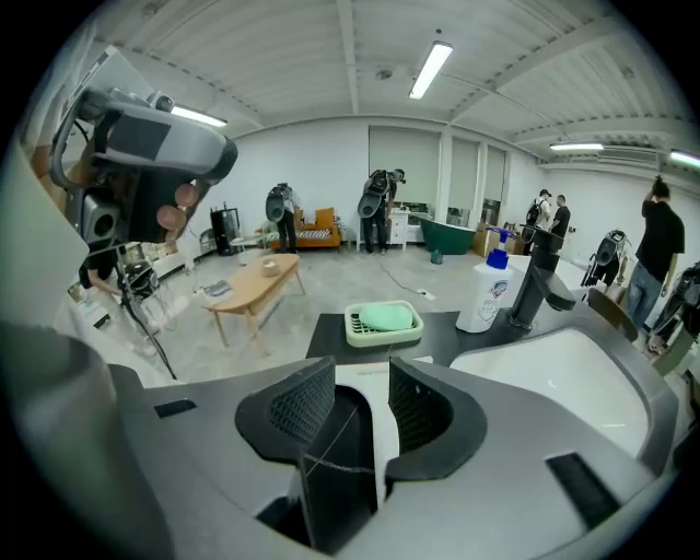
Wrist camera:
the spot at pixel [416, 294] distance to camera - 176 centimetres
distance from camera to the spot at pixel [424, 253] - 298 centimetres
larger camera distance the spot at pixel [304, 292] or the spot at pixel [481, 323] - the spot at pixel [304, 292]
the spot at pixel [446, 306] depth - 154 centimetres
the spot at pixel [229, 331] vs the spot at pixel [372, 276] farther - the spot at pixel [372, 276]
d(the spot at pixel [446, 306], the spot at pixel [304, 292]) - 152 centimetres
point-to-point distance the spot at pixel [229, 331]–the spot at pixel [372, 276] - 171 centimetres
